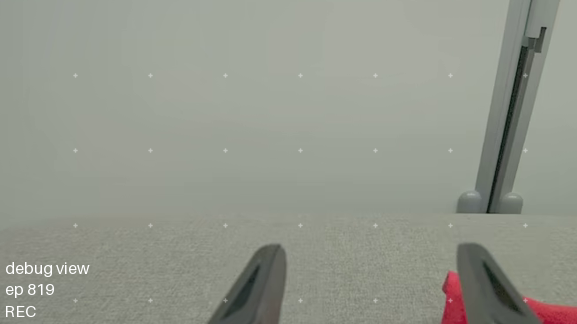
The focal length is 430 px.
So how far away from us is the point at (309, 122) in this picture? Around 70.0 centimetres
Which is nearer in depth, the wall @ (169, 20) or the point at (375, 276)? The point at (375, 276)
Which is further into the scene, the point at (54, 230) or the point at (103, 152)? The point at (103, 152)
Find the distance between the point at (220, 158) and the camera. Around 74.4 centimetres
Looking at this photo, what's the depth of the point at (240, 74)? Around 68.6 centimetres
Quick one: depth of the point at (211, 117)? Around 72.0 centimetres
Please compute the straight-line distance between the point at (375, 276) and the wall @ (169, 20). Around 51.5 centimetres
